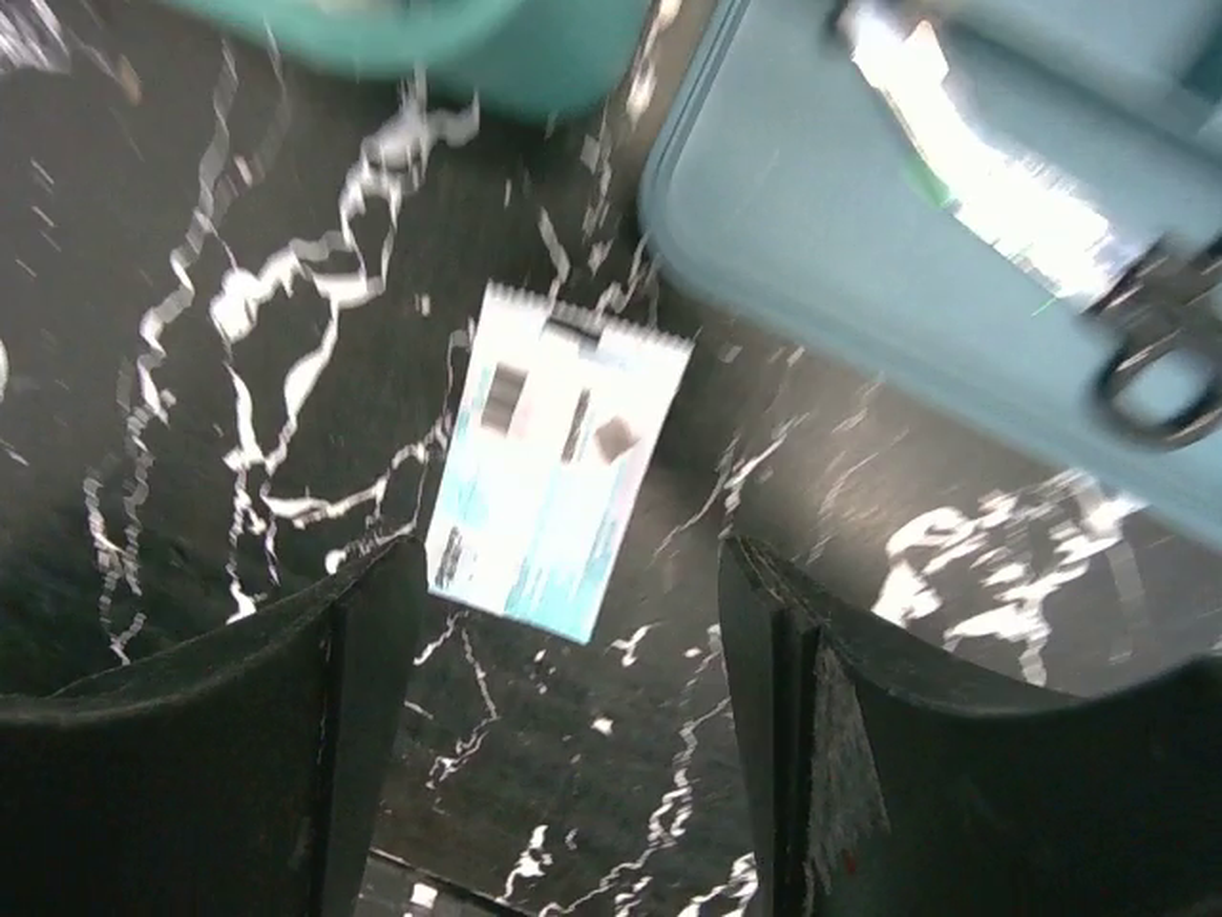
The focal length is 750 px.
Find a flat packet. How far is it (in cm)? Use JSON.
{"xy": [556, 461], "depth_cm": 22.7}
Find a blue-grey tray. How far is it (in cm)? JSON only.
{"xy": [860, 230], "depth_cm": 19.7}
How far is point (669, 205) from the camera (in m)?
0.200
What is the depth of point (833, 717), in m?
0.080
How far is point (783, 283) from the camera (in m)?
0.204
